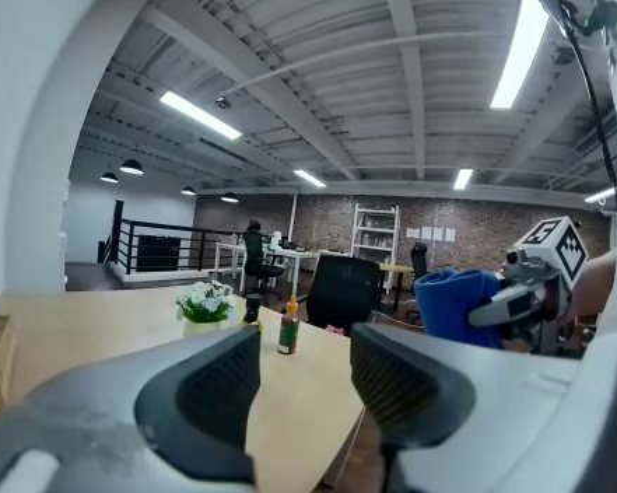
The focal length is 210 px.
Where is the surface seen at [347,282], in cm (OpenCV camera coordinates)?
(28.4, 26.2, 153.8)

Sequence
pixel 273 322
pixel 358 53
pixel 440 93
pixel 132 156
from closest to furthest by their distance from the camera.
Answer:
pixel 273 322 → pixel 358 53 → pixel 440 93 → pixel 132 156

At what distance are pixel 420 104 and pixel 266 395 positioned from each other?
8.796ft

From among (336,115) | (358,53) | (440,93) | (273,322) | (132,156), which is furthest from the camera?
(132,156)

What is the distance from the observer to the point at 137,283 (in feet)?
8.82

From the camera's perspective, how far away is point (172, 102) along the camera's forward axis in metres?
1.71

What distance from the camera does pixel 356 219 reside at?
5026mm

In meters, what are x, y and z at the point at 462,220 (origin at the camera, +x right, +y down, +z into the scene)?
(3.563, -0.508, 4.305)

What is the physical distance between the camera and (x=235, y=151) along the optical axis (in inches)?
150.97

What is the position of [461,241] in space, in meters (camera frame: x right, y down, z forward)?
(3.495, -0.029, 4.324)

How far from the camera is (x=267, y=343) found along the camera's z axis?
0.65 meters

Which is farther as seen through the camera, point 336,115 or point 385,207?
point 385,207

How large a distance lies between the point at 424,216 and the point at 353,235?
5.810 ft

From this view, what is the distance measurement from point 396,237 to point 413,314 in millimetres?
1969

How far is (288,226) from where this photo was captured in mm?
5406

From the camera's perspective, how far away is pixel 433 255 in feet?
14.99

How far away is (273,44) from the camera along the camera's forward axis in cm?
153.0

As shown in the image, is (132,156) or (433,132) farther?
(132,156)

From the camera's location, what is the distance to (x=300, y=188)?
529.5 cm

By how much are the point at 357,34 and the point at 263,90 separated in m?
1.12

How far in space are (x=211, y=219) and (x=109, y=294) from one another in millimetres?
5701

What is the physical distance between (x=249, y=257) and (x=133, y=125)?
389.6 cm

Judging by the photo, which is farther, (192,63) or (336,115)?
(336,115)
